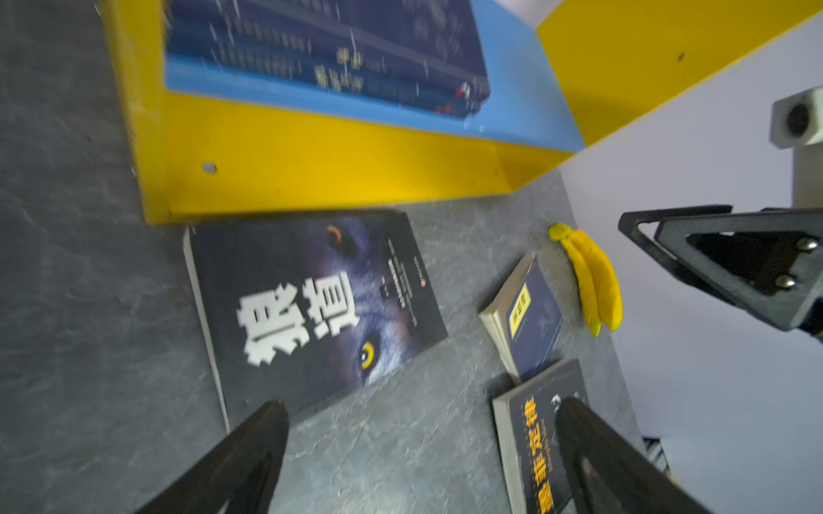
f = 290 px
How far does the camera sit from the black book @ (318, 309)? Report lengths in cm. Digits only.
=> 24.2
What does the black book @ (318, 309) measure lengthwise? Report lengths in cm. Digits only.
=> 20.8
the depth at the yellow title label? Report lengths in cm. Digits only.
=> 43.5
